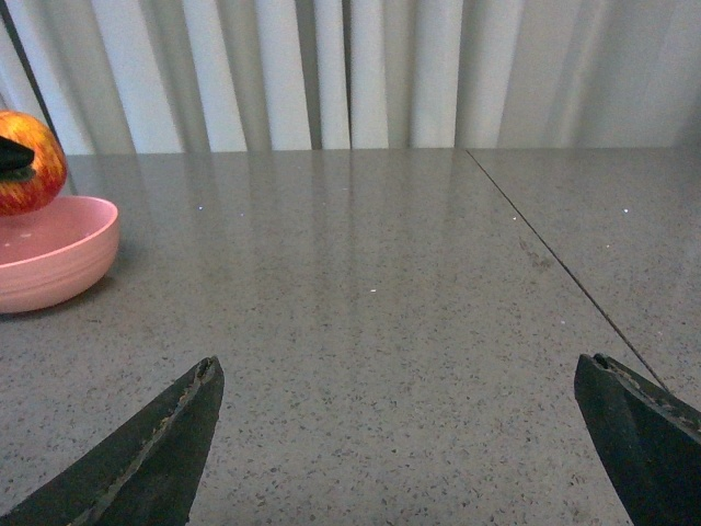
**how much to nudge the hand left or right for the bowl seen at (52, 235)
No need to be exact. Tell me briefly.**
28 cm left, approximately.

**What's the approach-axis offset to the bowl seen at (52, 235) from the fingertips? No need to be exact. Tell me briefly.**
Close to 27 cm.

